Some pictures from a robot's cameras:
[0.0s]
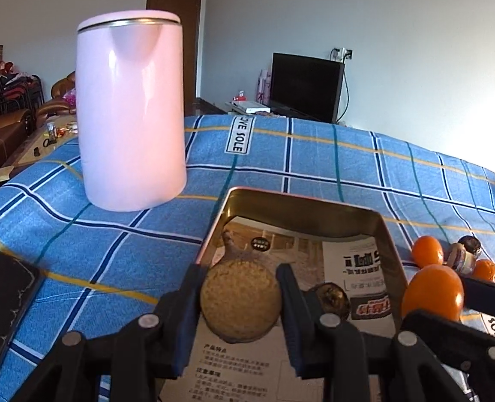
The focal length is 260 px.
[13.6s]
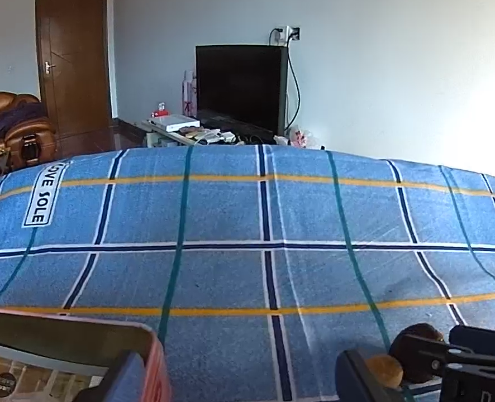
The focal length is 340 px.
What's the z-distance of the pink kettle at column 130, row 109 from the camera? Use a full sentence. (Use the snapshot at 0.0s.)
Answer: The camera sees the pink kettle at column 130, row 109 at a depth of 22.9 centimetres.
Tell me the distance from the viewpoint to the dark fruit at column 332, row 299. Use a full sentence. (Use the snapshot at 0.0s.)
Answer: From where the picture was taken, the dark fruit at column 332, row 299 is about 16.8 centimetres away.
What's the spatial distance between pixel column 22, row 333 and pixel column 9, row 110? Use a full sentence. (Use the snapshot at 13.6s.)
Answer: The actual distance between pixel column 22, row 333 and pixel column 9, row 110 is close to 361.5 centimetres.
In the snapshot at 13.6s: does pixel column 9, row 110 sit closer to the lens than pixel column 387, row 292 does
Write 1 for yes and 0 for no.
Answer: 0
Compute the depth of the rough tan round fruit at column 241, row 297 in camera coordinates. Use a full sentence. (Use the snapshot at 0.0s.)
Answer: Judging by eye, the rough tan round fruit at column 241, row 297 is 9.6 centimetres from the camera.
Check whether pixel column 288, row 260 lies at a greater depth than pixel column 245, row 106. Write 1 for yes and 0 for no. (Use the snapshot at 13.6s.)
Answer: 0
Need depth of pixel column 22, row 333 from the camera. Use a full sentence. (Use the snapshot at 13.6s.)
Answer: The range from the camera to pixel column 22, row 333 is 16.6 centimetres.
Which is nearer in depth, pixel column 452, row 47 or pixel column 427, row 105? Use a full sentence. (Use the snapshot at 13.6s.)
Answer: Looking at pixel column 452, row 47 and pixel column 427, row 105, what sits nearer the lens is pixel column 452, row 47.
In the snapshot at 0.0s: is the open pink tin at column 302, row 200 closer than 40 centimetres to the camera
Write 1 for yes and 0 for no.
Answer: 1
